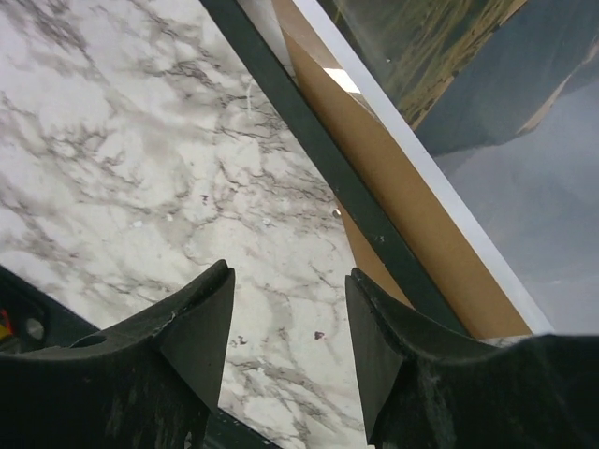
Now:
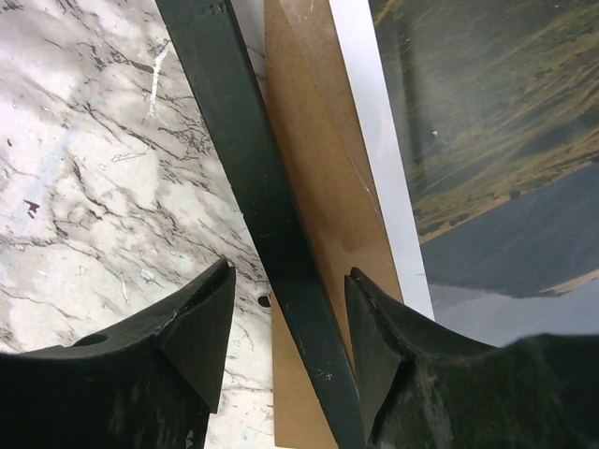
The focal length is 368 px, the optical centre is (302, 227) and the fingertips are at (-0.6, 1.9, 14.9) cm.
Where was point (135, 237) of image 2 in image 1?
[255, 196]
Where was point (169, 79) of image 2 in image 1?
[255, 98]
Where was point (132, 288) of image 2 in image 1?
[260, 234]
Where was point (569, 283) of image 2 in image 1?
[535, 117]
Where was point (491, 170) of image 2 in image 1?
[432, 65]
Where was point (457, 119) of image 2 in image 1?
[397, 47]
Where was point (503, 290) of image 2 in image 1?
[487, 142]
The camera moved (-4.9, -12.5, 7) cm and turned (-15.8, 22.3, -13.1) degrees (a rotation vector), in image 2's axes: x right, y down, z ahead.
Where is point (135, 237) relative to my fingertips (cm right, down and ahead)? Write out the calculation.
In image 1: (255, 196)
Lens distortion: small
Without the rotation = (255, 196) rotated by (15.8, -22.3, 13.1) degrees = (108, 44)
Parallax in y = 44 - 237 = -193 px
Pixels from centre = 44 - 227 = -183 px
Depth = (focal length * move down - pixels from centre * move ahead) / parallax = (368 * (-12.5) - (-183) * 7) / (-193) = (-4600 - (-1281)) / (-193) = -3319 / (-193) = 17.2 cm
Right of the camera = (x - centre x) * depth / focal length = (135 - 302) * 17.2 / 368 = -7.8 cm
Down from the camera = (y - centre y) * depth / focal length = (237 - 227) * 17.2 / 368 = 0.5 cm
Offset = (right, down, depth) - fingertips = (-7.8, 0.5, 17.2) - (-0.6, 1.9, 14.9) = (-7.2, -1.4, 2.3) cm
Is that point where the fingertips would close? no
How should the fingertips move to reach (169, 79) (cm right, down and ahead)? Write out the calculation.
In image 1: (255, 98)
Lens distortion: small
Without the rotation = (255, 98) rotated by (15.8, -22.3, 13.1) degrees = (127, -91)
Parallax in y = -91 - 79 = -170 px
Pixels from centre = -91 - 227 = -318 px
Depth = (focal length * move down - pixels from centre * move ahead) / parallax = (368 * (-12.5) - (-318) * 7) / (-170) = (-4600 - (-2226)) / (-170) = -2374 / (-170) = 14.0 cm
Right of the camera = (x - centre x) * depth / focal length = (169 - 302) * 14.0 / 368 = -5.1 cm
Down from the camera = (y - centre y) * depth / focal length = (79 - 227) * 14.0 / 368 = -5.6 cm
Offset = (right, down, depth) - fingertips = (-5.1, -5.6, 14.0) - (-0.6, 1.9, 14.9) = (-4.5, -7.5, -0.9) cm
Is that point where the fingertips would close? no
